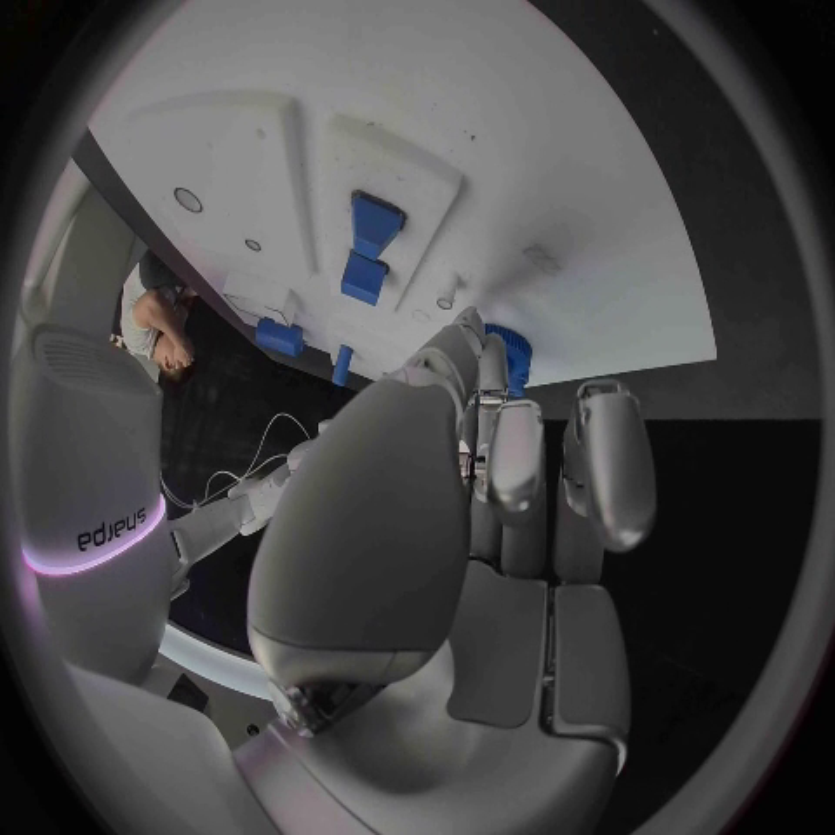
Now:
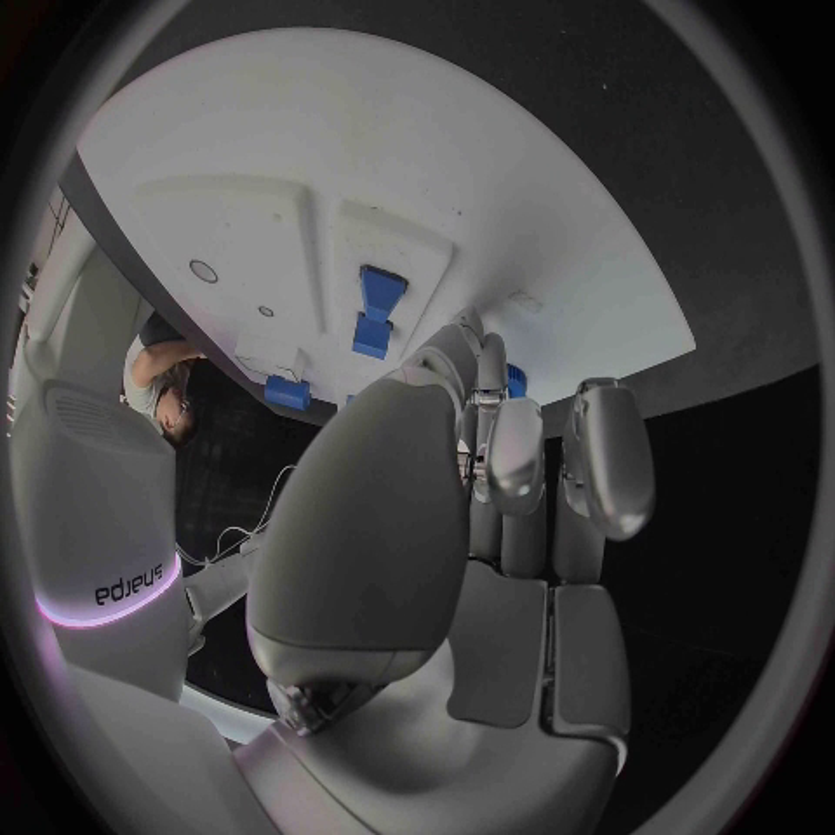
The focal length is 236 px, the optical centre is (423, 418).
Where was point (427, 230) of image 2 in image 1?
[432, 156]
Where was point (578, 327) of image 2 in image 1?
[597, 304]
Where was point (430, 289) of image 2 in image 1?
[432, 227]
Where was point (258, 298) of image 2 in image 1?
[244, 230]
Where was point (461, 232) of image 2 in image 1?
[473, 163]
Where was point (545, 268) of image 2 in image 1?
[568, 225]
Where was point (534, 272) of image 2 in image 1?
[556, 227]
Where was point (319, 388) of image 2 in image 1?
[312, 335]
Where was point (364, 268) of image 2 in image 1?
[356, 195]
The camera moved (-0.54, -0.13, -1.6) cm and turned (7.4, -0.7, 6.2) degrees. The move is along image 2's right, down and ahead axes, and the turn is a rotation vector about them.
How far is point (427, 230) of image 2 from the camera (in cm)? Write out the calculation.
In image 1: (432, 156)
Lens distortion: too large to triangulate
Depth ≈ 8.9 cm
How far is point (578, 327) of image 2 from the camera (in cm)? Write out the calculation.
In image 1: (597, 304)
Lens distortion: too large to triangulate
Depth ≈ 12.1 cm
